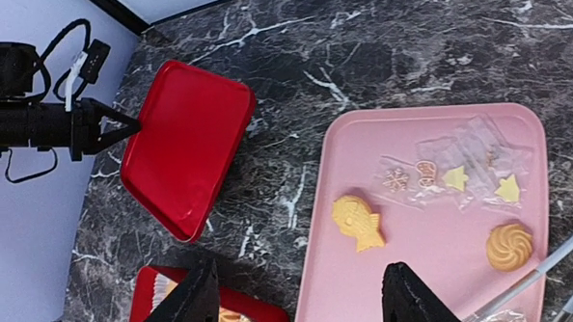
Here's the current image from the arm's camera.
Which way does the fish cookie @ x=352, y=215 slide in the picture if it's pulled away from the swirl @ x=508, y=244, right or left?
left

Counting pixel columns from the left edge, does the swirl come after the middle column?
yes

